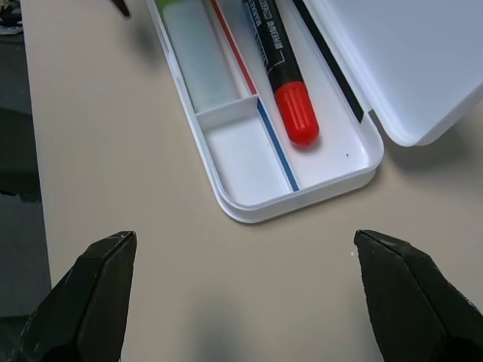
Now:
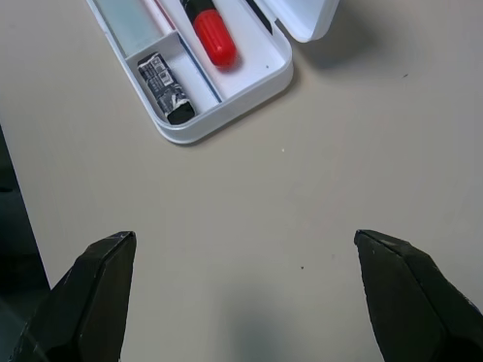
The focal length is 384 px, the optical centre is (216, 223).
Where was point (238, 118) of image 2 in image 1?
[308, 207]
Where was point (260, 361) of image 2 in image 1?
out of view
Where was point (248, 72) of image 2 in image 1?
[326, 156]
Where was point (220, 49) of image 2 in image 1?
[304, 127]
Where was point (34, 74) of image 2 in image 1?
[85, 102]
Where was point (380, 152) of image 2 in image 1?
[462, 283]
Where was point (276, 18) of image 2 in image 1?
[371, 109]
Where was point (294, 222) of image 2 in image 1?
[357, 344]
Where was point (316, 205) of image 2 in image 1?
hidden
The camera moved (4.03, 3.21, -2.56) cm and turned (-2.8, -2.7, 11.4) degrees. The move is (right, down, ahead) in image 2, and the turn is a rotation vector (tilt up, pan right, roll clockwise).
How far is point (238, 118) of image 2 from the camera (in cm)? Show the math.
Match in image 1: (308, 207)
Lens distortion: small
With the camera's turn undone = (308, 207) rotated by (2.8, 2.7, -11.4) degrees = (321, 168)
Shift in x = 321 − 238 = 83 px
Pixels from centre = 321 − 216 = 105 px
Depth = (focal length × move right − pixels from centre × move ahead) / shift = (384 × 4.03 − 105 × (-2.56)) / 83 = (1547.52 − (-268.8)) / 83 = 1816.32 / 83 = 21.9 cm
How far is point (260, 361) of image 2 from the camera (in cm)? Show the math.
Match in image 1: out of view, so can't triangulate
Depth by eye ≈ 18.1 cm
